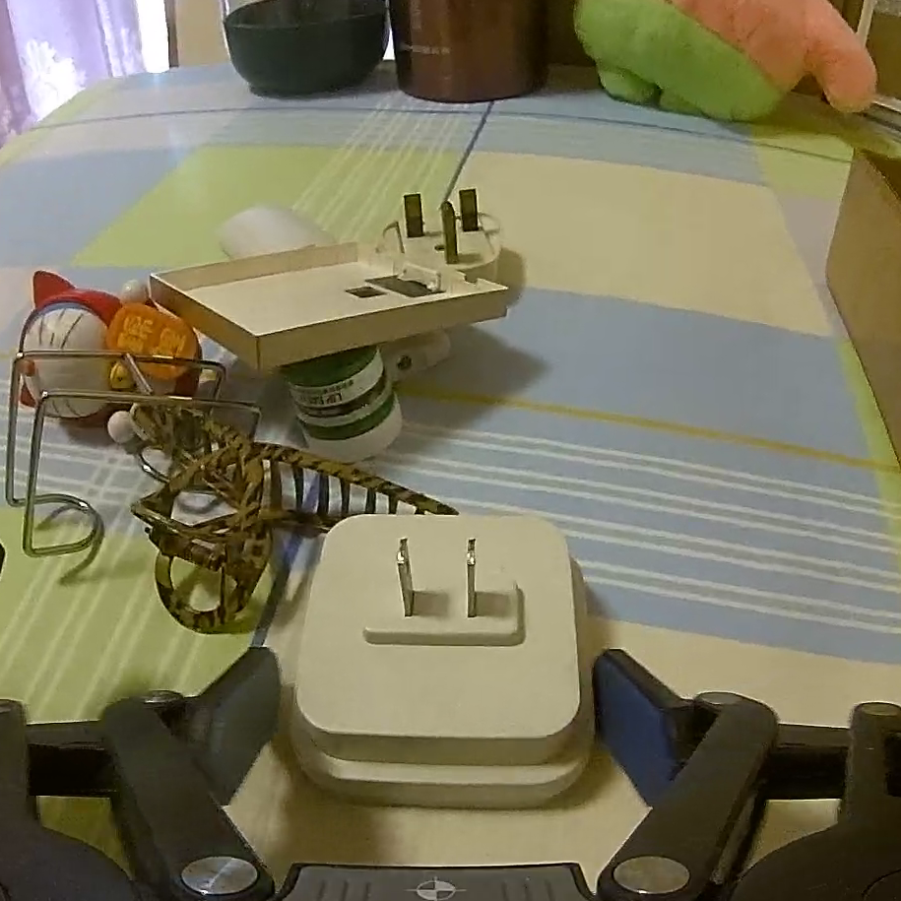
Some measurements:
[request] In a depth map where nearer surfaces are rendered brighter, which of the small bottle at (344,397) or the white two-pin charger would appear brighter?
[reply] The white two-pin charger
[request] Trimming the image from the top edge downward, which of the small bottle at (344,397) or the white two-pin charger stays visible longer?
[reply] The white two-pin charger
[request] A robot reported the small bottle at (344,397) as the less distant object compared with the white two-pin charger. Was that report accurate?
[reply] No
